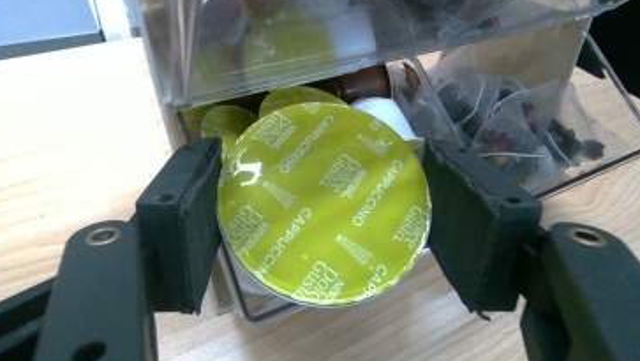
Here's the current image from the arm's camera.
Which one's further back, the point at (392,340) or the point at (73,131)? Tell me briefly. The point at (73,131), by depth.
how far away is the point at (240,80) from the camera in this shot
Tell me briefly. Estimated at 14.6 cm.
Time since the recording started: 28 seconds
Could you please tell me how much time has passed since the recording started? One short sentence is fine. 28 seconds have passed since the recording started.
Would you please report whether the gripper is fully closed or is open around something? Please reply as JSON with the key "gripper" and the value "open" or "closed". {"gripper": "open"}
Depth estimate for the yellow-green cappuccino capsule seen at (321,199), please. Answer in a sentence. Its depth is about 8.4 cm.
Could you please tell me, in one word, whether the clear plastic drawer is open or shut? Open
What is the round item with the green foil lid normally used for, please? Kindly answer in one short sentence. It is normally used in a capsule coffee machine to make a drink.
